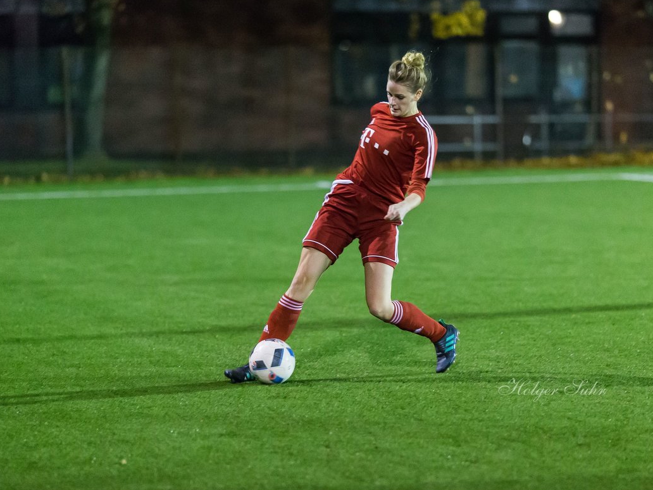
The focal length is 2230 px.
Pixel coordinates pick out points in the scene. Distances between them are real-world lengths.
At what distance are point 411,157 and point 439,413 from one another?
196cm

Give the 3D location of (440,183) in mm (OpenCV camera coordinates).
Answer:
(2069, -1124, 40579)

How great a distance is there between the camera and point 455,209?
30.7 m

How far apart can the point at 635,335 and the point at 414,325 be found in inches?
89.0

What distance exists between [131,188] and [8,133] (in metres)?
14.4

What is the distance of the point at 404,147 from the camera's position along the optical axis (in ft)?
38.6

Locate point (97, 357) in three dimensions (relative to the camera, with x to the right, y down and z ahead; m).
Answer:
(-1.33, 0.65, 13.00)

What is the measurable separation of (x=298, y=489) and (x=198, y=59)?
47591 mm

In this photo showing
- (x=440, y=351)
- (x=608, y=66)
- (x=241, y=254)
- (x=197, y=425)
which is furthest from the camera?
(x=608, y=66)

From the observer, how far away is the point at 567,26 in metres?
60.2

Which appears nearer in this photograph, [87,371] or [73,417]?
[73,417]

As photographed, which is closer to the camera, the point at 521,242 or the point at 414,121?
the point at 414,121

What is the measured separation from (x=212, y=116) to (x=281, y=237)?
96.3 feet

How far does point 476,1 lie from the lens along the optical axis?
55.9 metres

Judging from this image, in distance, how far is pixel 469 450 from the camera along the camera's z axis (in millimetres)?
9203

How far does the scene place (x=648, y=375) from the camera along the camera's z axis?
11.8 meters

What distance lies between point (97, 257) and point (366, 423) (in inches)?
471

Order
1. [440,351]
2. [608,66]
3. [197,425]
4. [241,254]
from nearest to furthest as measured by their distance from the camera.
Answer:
[197,425] → [440,351] → [241,254] → [608,66]

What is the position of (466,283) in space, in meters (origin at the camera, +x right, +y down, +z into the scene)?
(1.14, 0.31, 18.18)

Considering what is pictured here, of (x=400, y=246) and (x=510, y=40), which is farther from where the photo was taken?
(x=510, y=40)

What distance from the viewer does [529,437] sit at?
9544mm

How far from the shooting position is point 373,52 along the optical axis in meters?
55.1

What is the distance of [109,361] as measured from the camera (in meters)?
12.8
